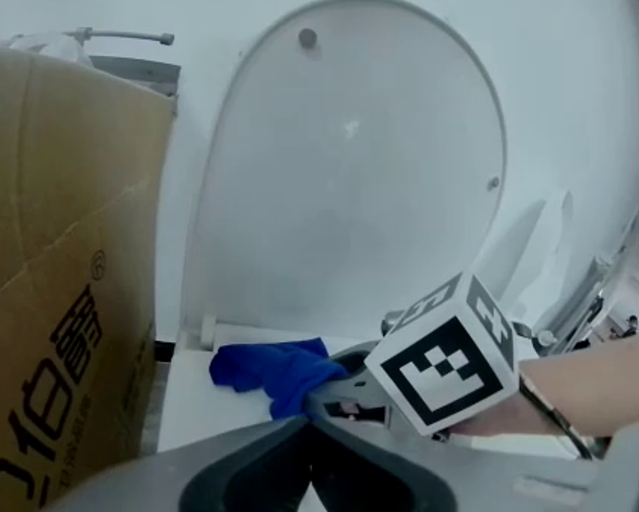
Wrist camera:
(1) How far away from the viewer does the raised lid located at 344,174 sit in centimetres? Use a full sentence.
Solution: Looking through the camera, the raised lid located at 344,174 is about 22.3 centimetres away.
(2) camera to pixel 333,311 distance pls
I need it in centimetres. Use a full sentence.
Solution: The distance between the lens and pixel 333,311 is 29.3 centimetres.
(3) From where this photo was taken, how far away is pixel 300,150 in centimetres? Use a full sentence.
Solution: The camera depth at pixel 300,150 is 20.1 centimetres.
